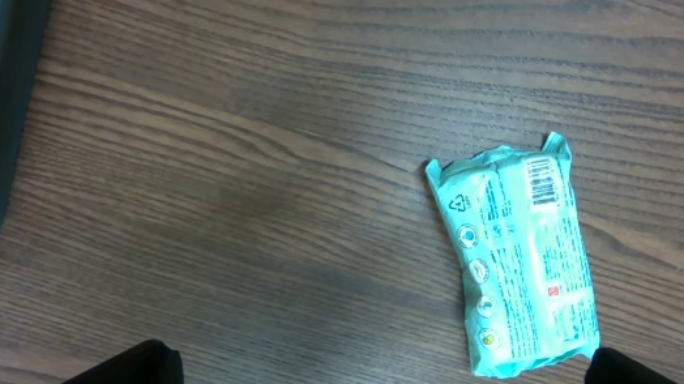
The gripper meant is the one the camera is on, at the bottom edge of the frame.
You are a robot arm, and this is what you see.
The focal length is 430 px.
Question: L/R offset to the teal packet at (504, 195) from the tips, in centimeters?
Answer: Estimate: 6.6 cm right.

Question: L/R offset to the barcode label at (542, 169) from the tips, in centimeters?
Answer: Estimate: 8.6 cm right.

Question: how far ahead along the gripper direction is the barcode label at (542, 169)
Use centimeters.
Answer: The barcode label at (542, 169): 14.2 cm.

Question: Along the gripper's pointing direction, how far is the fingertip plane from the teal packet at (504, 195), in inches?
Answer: Something like 5.3 in.

